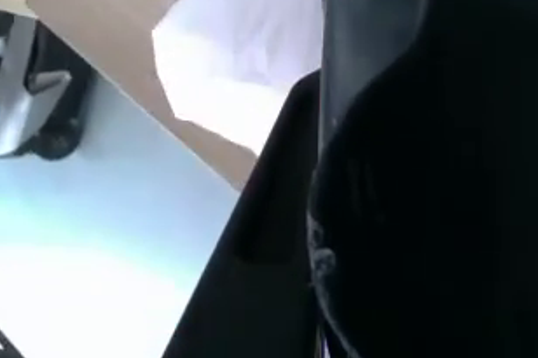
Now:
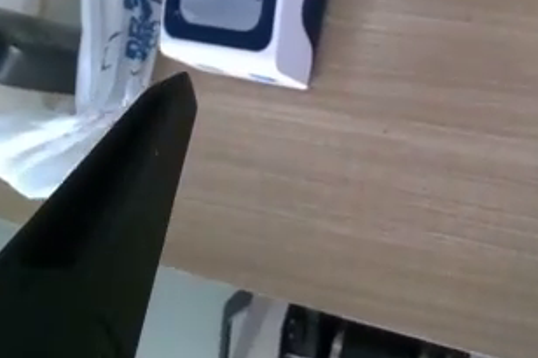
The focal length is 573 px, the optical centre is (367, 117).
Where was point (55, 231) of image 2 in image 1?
on the gripper
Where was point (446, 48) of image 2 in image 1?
out of view
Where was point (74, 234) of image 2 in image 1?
on the gripper
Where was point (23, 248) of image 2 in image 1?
on the gripper
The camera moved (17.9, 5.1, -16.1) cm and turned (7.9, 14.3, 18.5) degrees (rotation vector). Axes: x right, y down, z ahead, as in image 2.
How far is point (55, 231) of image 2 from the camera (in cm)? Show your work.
In image 1: it moves with the camera, so can't triangulate
Depth by eye ~ 8.3 cm
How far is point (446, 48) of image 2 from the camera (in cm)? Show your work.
In image 1: out of view, so can't triangulate
Depth by eye ~ 35.1 cm
